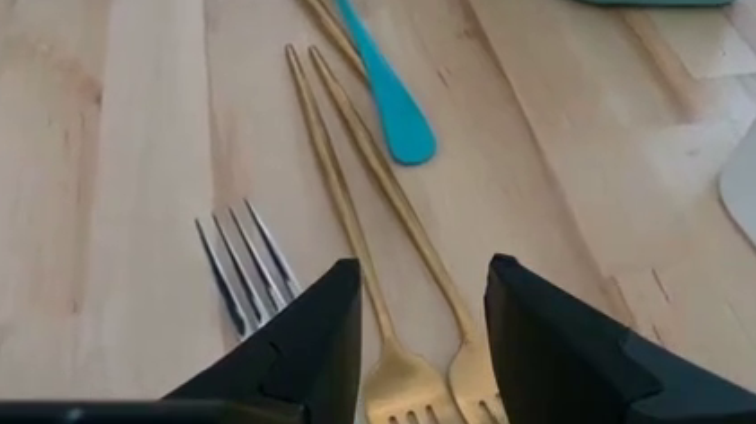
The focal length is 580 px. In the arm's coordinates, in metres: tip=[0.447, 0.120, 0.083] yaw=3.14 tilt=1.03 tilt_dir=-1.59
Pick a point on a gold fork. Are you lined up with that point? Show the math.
Gold fork: pixel (408, 406)
Spot straight below the gripper: (401, 419)
Gap right in the image ≈ 0.003 m
Gap up in the image ≈ 0.004 m
Image right, in the arm's axes = (cos(yaw), sin(yaw)) = (cos(3.14), sin(3.14)) = (-1.000, 0.002)
Image up, in the arm's axes = (-sin(yaw), cos(yaw)) = (-0.002, -1.000)
Move = gap right × image right + gap up × image up = 0.003 × (-1.000, 0.002) + 0.004 × (-0.002, -1.000) = (-0.003, -0.004) m
Goal = tip + move = (0.447, 0.120) + (-0.003, -0.004) = (0.444, 0.116) m
Length of the move = √((-0.003)² + (-0.004)²) = 0.005 m
Lined up (within 0.02 m)? 0.005 < 0.02, so yes
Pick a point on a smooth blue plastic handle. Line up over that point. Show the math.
Smooth blue plastic handle: pixel (408, 133)
Spot straight below the gripper: (401, 419)
Gap right in the image ≈ 0.006 m
Gap up in the image ≈ 0.117 m
Image right, in the arm's axes = (cos(yaw), sin(yaw)) = (cos(3.14), sin(3.14)) = (-1.000, 0.002)
Image up, in the arm's axes = (-sin(yaw), cos(yaw)) = (-0.002, -1.000)
Move = gap right × image right + gap up × image up = 0.006 × (-1.000, 0.002) + 0.117 × (-0.002, -1.000) = (-0.006, -0.117) m
Goal = tip + move = (0.447, 0.120) + (-0.006, -0.117) = (0.441, 0.003) m
Length of the move = √((-0.006)² + (-0.117)²) = 0.117 m
Lined up before moving (within 0.02 m)? 0.117 ≥ 0.02, so no
